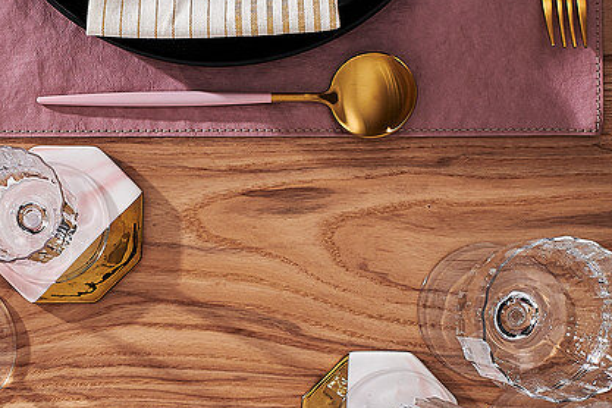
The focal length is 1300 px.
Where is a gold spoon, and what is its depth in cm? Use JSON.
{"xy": [347, 97], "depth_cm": 80.5}
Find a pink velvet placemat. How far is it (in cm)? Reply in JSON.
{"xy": [33, 50], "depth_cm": 81.6}
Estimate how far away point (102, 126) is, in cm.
81.5
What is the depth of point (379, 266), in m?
0.823
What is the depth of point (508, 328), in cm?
80.7
